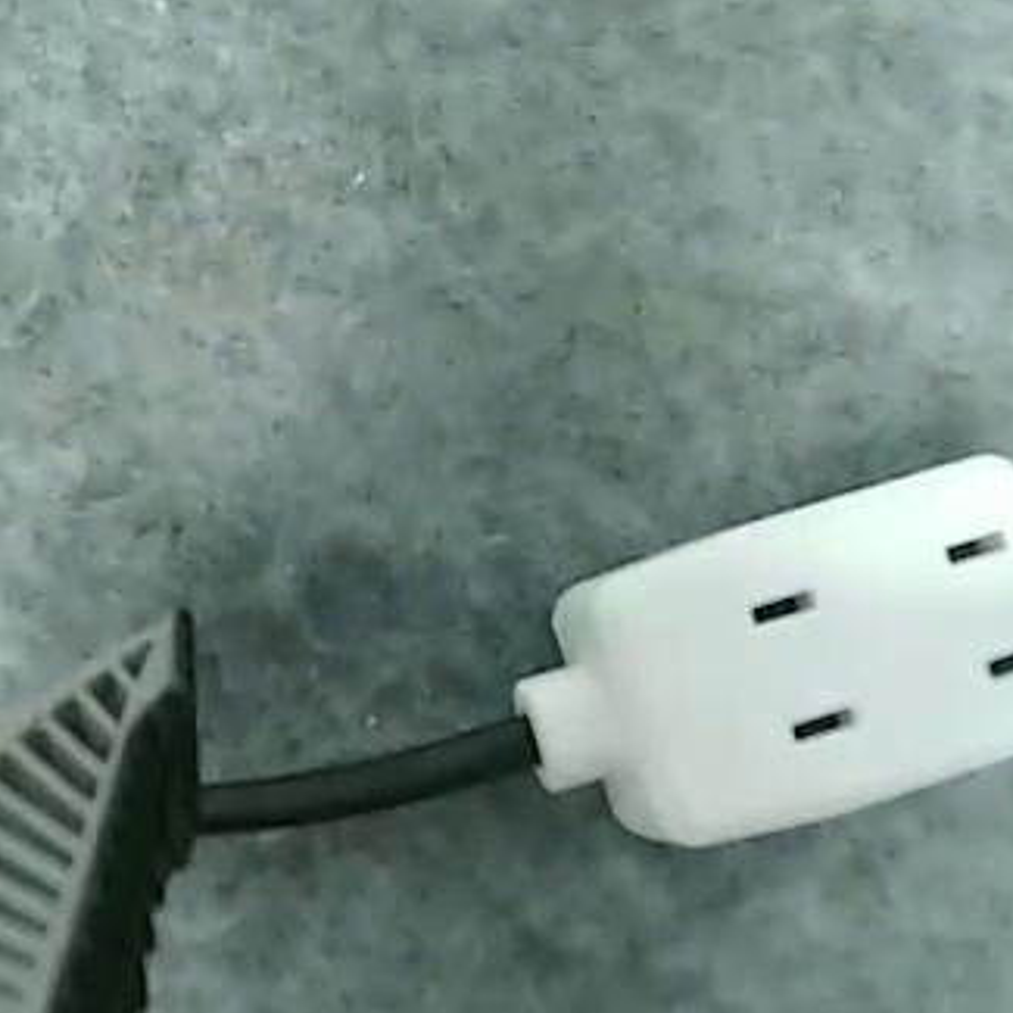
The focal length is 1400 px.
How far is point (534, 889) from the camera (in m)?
0.15
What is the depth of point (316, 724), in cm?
15.3
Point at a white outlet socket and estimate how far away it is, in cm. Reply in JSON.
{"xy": [815, 646], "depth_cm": 14.1}
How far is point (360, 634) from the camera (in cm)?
15.5
